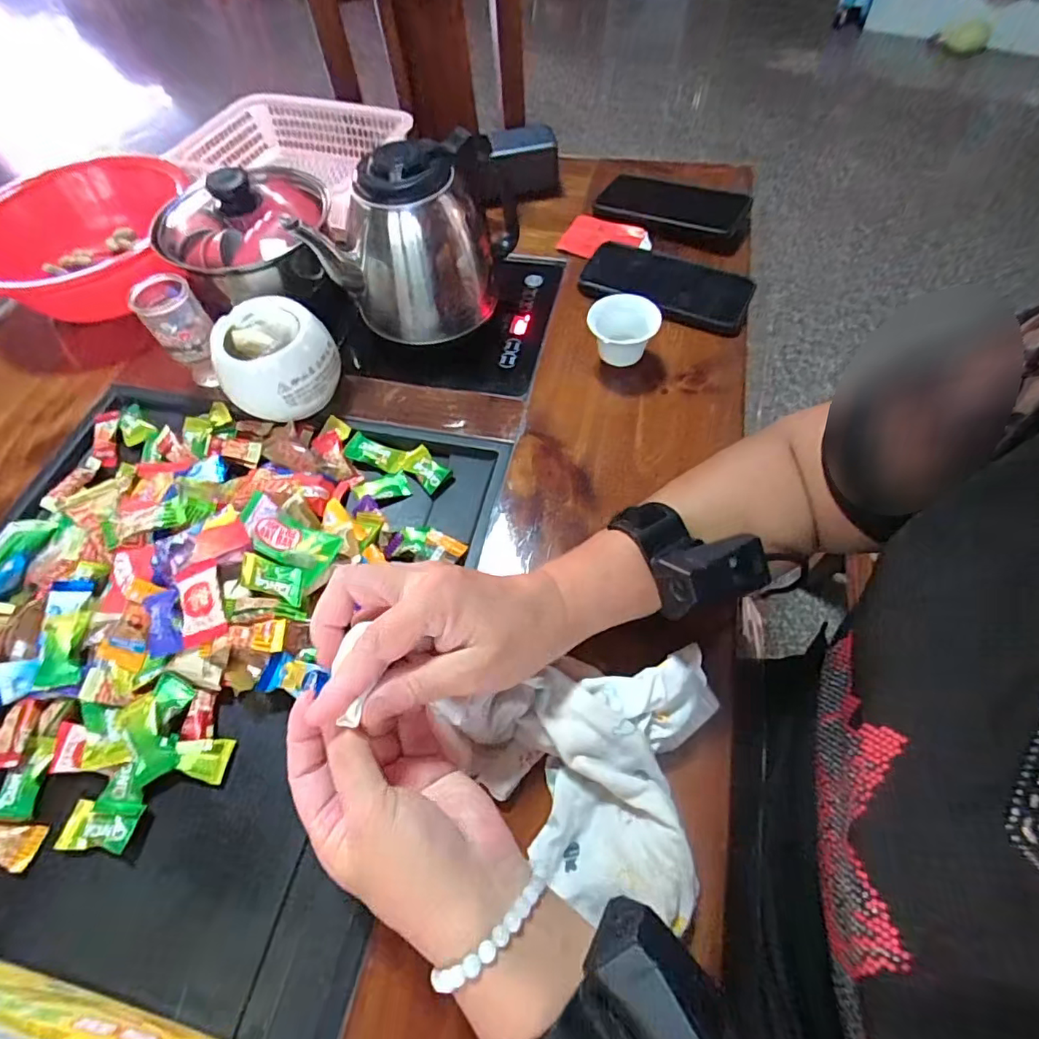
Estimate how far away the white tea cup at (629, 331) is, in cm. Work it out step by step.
Endpoints: (586, 320), (662, 320)
True size ≈ 6.9 cm
Size in the image = 662 - 586 = 76 px
Focal length ≈ 550 px
Depth = focal length · true size / size in the image = 550 · 6.9 / 76 = 49.9 cm
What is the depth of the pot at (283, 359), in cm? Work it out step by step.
Endpoints: (211, 359), (340, 359)
True size ≈ 11.2 cm
Size in the image = 340 - 211 = 129 px
Depth = focal length · true size / size in the image = 550 · 11.2 / 129 = 47.8 cm
